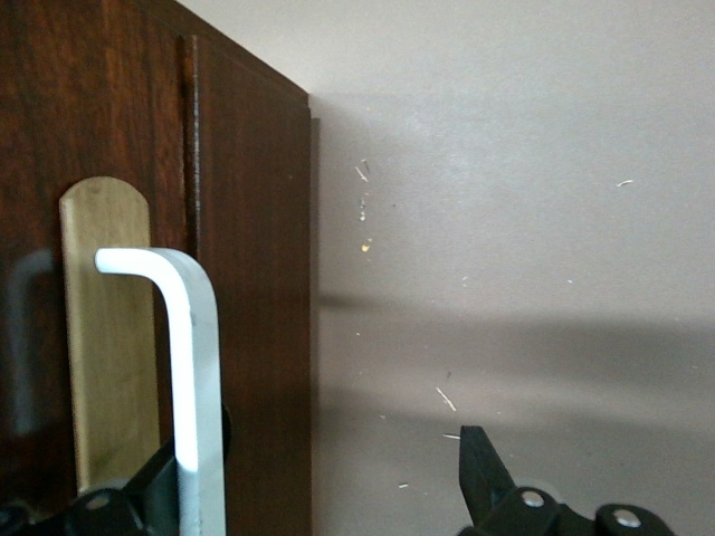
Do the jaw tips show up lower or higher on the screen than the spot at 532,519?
higher
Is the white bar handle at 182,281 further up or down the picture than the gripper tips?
up
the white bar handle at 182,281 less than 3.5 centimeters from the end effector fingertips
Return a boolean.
false
